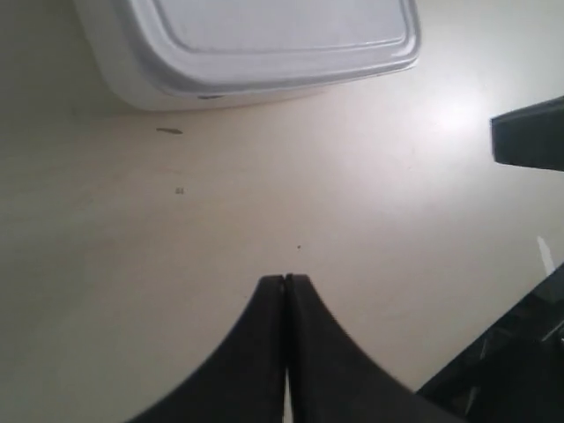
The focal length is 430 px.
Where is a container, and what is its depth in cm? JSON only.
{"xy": [264, 44], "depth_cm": 19.4}
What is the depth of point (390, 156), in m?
0.334
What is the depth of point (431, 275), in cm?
34.4
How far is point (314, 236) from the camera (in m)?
0.278
